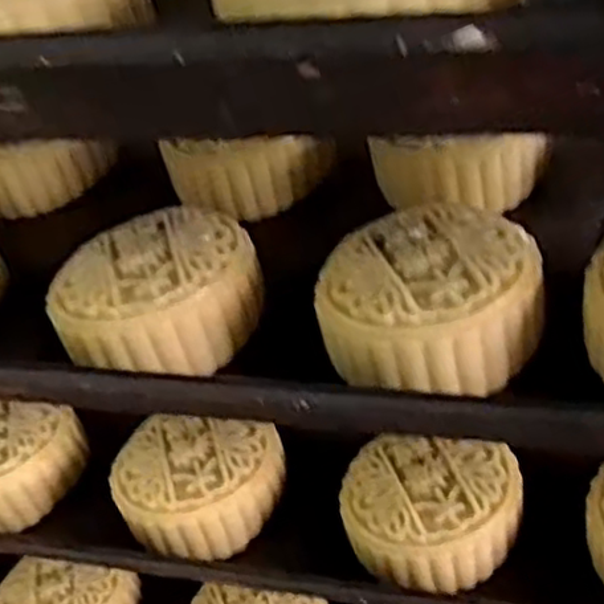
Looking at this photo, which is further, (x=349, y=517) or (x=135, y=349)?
(x=349, y=517)

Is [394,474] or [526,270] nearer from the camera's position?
[526,270]

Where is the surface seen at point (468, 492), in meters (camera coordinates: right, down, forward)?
(0.060, 0.068, 0.295)

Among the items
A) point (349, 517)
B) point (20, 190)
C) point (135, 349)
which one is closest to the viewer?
point (135, 349)

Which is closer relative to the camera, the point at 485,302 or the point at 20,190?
the point at 485,302

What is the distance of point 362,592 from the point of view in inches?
10.99

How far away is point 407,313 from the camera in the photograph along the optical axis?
0.758 feet

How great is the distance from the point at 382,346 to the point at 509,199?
0.104 metres

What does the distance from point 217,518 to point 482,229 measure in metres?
0.152

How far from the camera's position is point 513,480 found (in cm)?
29.8

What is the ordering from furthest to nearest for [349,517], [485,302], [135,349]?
[349,517]
[135,349]
[485,302]

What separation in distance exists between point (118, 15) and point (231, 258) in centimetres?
8.1

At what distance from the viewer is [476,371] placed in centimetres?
23.3

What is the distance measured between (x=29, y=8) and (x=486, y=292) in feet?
0.424

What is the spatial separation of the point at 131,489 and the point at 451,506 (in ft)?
0.412

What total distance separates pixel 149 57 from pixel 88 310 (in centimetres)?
12.0

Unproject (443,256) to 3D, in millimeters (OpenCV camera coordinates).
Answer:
(41, -13, 245)

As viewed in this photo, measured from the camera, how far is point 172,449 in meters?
0.345

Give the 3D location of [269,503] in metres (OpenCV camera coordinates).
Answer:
(-0.012, 0.081, 0.337)

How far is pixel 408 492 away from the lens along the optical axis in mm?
302

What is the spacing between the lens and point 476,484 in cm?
29.7

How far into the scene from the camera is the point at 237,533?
329 millimetres

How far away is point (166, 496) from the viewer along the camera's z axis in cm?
32.8
